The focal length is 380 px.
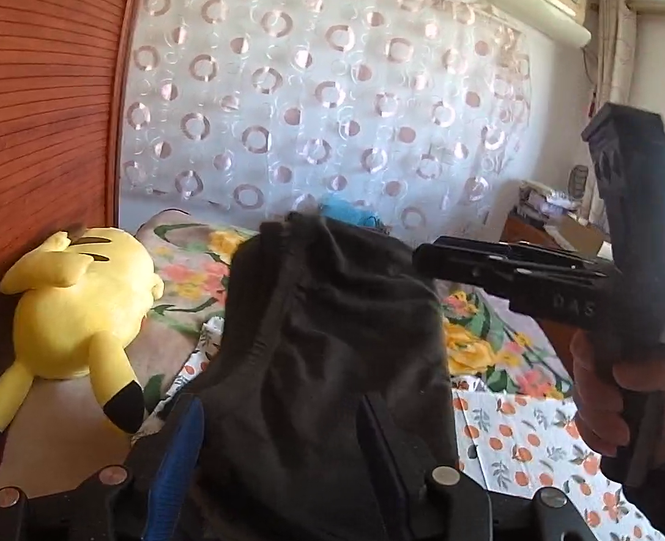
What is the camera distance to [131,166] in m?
1.75

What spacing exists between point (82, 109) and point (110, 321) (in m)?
0.54

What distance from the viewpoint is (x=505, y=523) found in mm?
62

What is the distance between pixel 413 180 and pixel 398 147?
0.664ft

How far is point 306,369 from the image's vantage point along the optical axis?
0.619 feet

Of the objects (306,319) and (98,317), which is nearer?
(306,319)

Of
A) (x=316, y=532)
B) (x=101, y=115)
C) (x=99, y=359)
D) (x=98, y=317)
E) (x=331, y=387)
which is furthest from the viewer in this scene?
(x=101, y=115)

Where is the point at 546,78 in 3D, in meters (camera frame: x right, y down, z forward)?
(1.344, -1.201, 1.841)

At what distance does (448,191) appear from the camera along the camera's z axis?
2060 millimetres

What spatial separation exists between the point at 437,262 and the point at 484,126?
202.8 centimetres

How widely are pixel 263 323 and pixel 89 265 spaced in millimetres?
486

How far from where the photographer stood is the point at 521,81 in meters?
1.82

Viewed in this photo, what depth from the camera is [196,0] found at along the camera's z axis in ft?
4.73

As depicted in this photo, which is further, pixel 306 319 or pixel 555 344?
pixel 555 344

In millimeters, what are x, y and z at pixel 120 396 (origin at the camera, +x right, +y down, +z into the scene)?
(-260, 153, 398)

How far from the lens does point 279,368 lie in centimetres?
18.6

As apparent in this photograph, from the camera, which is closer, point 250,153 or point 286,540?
point 286,540

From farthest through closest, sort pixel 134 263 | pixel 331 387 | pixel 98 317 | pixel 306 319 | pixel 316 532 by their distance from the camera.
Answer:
pixel 134 263 → pixel 98 317 → pixel 306 319 → pixel 331 387 → pixel 316 532

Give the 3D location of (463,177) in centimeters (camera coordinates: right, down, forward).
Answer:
(75.0, -53.3, 203.1)

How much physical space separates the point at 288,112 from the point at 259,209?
0.54m

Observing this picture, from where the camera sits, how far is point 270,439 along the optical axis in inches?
5.87

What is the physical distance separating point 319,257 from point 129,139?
190.1cm

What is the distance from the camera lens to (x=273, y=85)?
1.70 m
